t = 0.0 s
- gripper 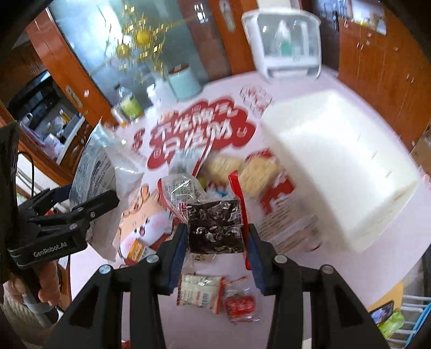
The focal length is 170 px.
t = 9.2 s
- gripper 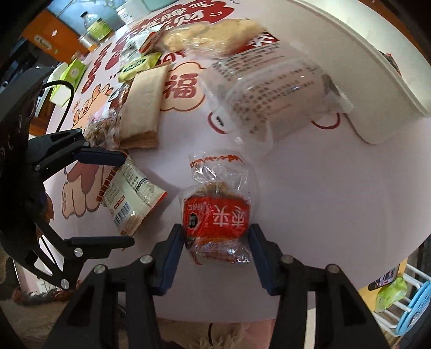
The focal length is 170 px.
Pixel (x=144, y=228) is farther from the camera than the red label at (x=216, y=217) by four centimetres.
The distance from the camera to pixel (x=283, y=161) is thirteen centimetres.
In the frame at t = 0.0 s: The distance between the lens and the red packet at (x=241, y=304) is nineteen centimetres.
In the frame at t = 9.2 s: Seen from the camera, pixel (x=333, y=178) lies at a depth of eleven centimetres.
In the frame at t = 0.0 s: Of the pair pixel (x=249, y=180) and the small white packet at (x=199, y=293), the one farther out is pixel (x=249, y=180).
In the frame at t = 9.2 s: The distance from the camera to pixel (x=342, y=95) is ten centimetres.
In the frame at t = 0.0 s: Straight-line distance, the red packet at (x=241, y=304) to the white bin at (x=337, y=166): thirty-two centimetres.
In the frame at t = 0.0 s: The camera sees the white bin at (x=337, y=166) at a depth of twenty-eight centimetres.
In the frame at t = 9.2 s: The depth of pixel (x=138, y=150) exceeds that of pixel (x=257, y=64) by seven centimetres.
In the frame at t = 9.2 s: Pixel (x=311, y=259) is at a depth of eleven centimetres.
